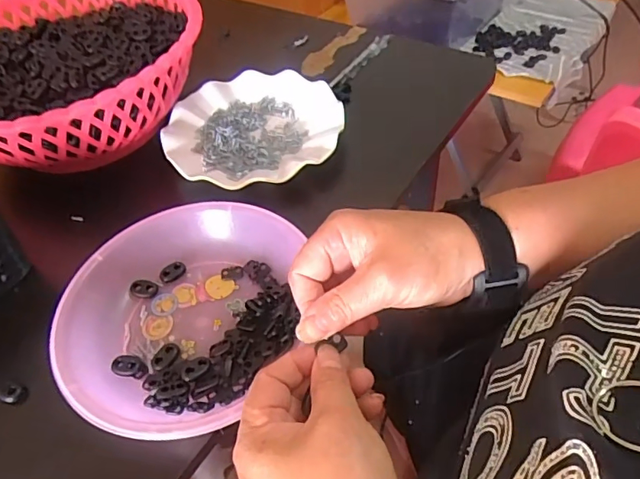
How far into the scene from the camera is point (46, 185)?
502 millimetres

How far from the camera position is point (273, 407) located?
25.4 centimetres

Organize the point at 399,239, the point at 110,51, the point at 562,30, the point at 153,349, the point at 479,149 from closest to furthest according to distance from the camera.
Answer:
the point at 399,239 → the point at 153,349 → the point at 110,51 → the point at 562,30 → the point at 479,149

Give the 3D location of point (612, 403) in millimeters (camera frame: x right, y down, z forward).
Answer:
(105, 59, 178)

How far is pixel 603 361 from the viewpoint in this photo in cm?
19.3

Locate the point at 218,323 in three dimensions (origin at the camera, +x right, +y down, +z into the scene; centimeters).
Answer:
(-7.8, 6.5, 37.9)

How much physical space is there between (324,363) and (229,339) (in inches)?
4.78

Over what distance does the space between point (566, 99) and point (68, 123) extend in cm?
124.6

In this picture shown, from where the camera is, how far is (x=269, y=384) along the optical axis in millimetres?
266

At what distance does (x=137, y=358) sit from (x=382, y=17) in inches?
33.26

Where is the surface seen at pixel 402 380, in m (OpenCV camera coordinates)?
(0.091, 0.156, 0.543)

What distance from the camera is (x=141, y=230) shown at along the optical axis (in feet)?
1.34

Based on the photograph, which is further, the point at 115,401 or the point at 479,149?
the point at 479,149

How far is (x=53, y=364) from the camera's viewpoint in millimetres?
334

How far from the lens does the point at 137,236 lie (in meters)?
0.41

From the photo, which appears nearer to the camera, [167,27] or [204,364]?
[204,364]

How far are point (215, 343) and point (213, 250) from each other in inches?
3.45

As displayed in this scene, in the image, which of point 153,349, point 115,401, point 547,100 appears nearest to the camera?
point 115,401

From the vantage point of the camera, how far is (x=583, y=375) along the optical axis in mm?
187

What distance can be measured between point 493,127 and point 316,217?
1107mm

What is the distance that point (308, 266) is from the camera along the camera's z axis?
295 mm

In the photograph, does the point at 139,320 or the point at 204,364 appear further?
the point at 139,320

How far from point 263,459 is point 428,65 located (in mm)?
480
